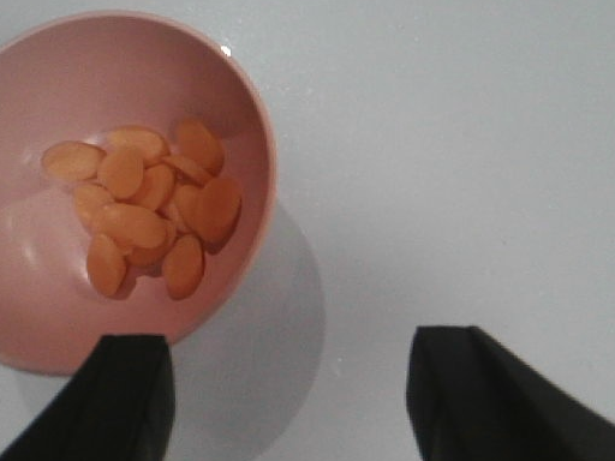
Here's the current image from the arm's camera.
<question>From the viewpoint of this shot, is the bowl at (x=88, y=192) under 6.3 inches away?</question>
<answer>no</answer>
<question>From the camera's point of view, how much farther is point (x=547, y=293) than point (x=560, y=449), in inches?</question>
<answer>6.8 inches, approximately.</answer>
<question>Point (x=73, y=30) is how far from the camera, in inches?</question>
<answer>About 9.1 inches.</answer>
